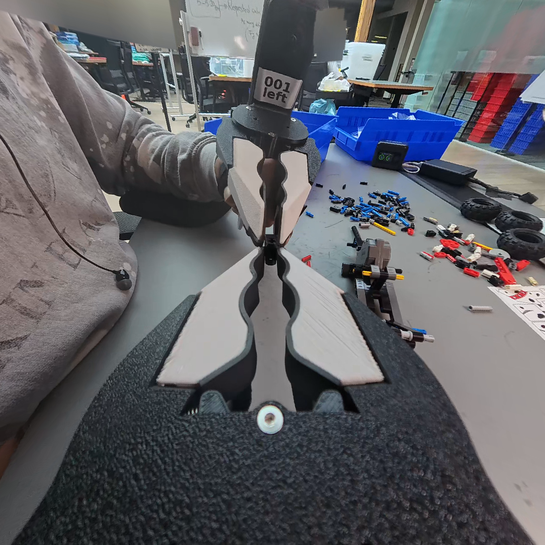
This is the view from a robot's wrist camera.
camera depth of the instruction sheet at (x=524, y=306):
26cm
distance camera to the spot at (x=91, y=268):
22cm
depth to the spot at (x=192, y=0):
168cm
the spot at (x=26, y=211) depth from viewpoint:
18cm
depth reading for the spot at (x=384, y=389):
6cm
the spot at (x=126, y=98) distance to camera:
361cm
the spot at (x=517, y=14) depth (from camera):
315cm
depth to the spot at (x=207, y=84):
288cm
